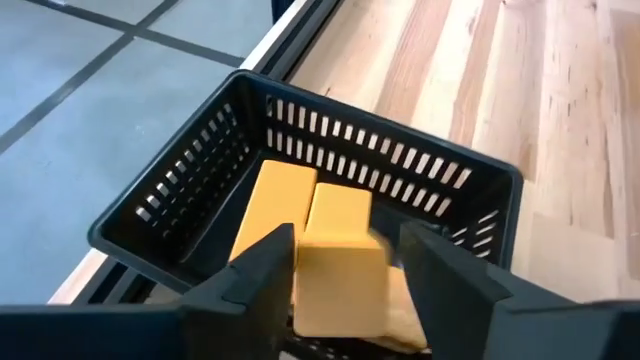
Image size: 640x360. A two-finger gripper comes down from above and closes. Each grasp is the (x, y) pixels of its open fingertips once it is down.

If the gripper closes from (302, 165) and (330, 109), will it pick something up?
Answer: Yes

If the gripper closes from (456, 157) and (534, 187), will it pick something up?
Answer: No

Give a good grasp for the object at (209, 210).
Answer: [[436, 225], [525, 260]]

